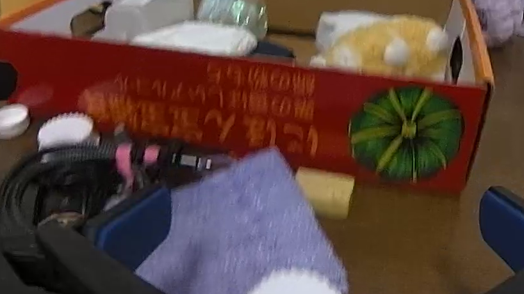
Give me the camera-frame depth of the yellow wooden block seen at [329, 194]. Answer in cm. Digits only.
23.7
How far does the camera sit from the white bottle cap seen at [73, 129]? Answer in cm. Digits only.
26.4
